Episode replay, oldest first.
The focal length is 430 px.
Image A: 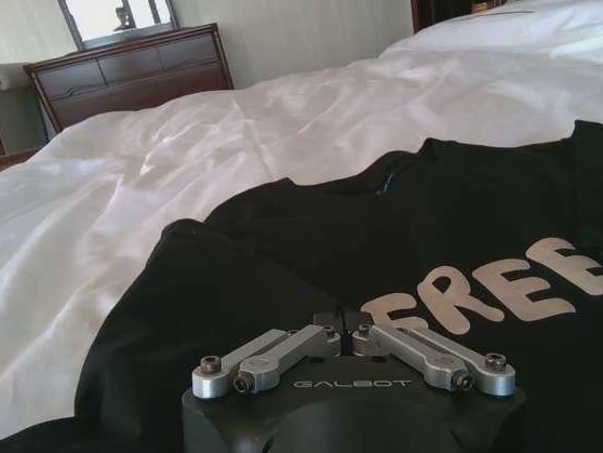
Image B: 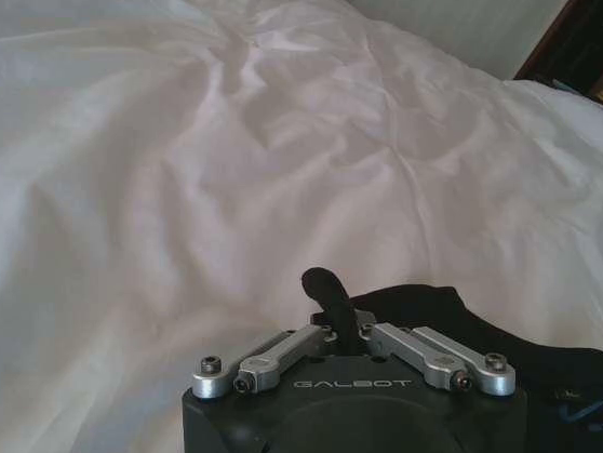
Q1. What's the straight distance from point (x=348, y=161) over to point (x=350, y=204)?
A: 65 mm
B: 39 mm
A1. A

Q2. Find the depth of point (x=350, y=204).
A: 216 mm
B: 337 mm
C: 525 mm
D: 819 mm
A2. B

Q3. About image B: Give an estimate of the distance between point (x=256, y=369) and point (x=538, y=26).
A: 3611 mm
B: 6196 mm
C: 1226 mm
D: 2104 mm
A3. A

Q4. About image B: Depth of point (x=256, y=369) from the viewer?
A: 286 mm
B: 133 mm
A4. B

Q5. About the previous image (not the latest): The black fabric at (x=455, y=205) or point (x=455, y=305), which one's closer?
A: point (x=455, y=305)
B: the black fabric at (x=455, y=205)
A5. A

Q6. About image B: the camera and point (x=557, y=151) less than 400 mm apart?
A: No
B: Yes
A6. A

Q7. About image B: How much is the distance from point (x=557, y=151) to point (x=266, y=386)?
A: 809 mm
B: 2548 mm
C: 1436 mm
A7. A

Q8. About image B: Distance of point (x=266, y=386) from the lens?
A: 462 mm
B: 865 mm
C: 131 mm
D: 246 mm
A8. C

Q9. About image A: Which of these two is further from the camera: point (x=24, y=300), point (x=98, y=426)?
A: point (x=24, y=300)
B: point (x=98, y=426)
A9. A

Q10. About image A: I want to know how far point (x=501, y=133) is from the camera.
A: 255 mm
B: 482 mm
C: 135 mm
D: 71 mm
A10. B

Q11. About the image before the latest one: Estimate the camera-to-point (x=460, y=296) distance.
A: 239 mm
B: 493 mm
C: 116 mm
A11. A

